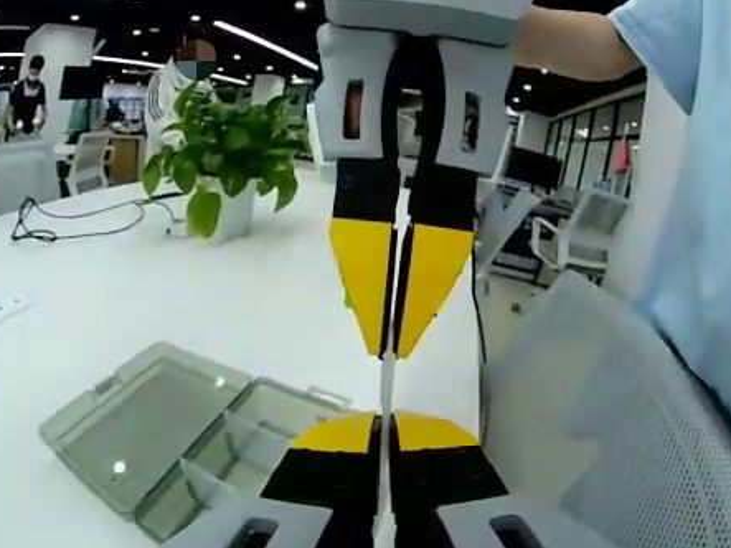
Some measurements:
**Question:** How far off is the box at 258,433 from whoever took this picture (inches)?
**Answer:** 9.3 inches

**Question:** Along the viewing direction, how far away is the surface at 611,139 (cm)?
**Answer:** 378.2 centimetres

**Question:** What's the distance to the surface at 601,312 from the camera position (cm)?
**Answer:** 26.4 centimetres

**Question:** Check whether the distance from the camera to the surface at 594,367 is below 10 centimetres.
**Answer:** No

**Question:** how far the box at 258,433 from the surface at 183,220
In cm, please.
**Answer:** 61.5 centimetres

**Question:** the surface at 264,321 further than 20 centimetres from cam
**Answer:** Yes

